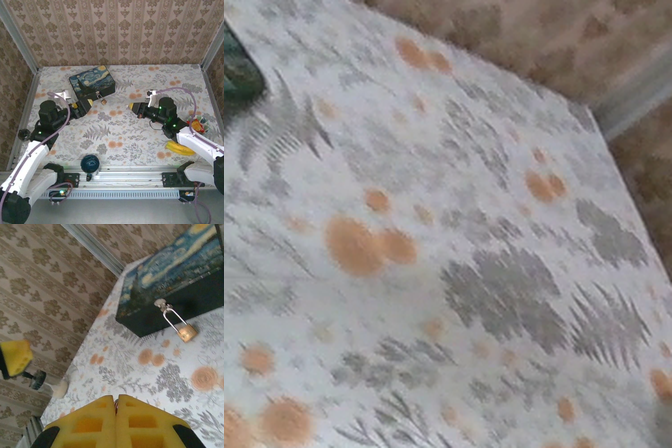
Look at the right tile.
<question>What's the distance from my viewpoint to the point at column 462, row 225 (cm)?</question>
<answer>59.0 centimetres</answer>
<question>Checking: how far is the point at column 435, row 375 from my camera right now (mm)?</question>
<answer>473 millimetres</answer>
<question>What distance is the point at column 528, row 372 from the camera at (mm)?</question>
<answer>542 millimetres</answer>
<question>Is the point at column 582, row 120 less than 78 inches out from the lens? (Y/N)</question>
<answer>Y</answer>
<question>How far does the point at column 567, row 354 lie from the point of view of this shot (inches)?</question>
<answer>23.3 inches</answer>
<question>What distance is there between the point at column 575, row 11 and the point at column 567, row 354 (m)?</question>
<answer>0.410 metres</answer>
